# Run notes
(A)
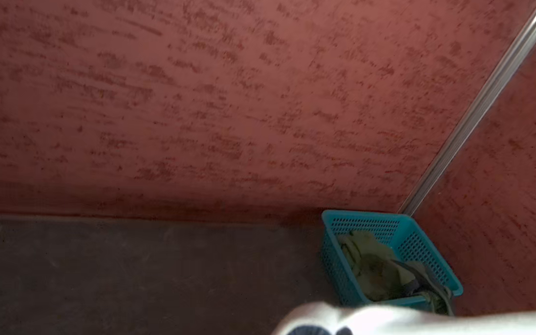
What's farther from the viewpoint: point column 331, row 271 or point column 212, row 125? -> point column 331, row 271
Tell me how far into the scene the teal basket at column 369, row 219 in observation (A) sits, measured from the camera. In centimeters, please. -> 88.9 cm
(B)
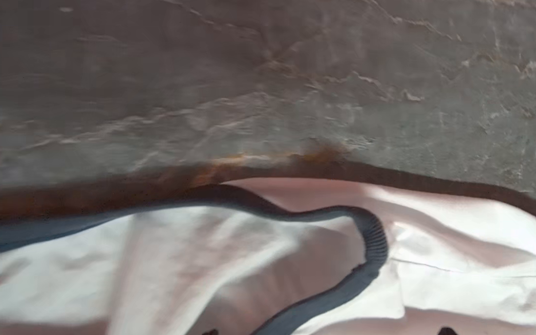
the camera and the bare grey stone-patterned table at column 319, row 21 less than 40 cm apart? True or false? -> true
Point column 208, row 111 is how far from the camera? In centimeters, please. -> 17.4 cm
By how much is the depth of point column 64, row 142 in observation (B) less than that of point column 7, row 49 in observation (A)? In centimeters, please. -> 36.9 cm
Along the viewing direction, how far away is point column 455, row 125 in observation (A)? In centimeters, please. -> 87.9 cm
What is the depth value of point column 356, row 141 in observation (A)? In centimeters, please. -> 80.8 cm
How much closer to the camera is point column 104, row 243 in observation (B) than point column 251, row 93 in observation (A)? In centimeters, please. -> 48.6 cm
